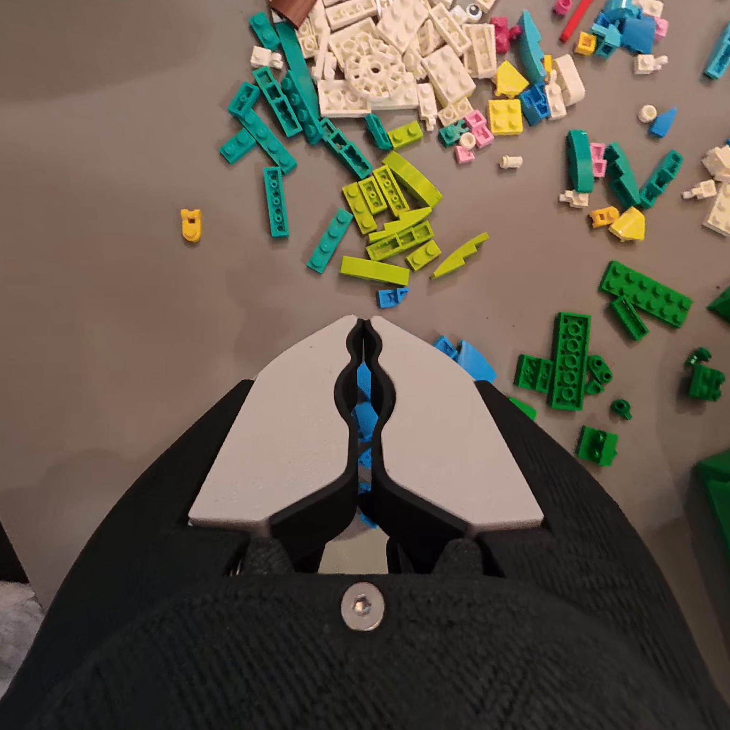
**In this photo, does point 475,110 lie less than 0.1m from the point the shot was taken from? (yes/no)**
no

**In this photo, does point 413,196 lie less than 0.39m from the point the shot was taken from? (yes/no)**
yes

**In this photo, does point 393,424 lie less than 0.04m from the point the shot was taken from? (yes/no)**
no

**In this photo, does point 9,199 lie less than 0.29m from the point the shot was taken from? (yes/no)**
yes

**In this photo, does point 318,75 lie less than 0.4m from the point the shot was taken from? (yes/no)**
yes

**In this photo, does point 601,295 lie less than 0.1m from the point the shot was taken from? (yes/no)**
no

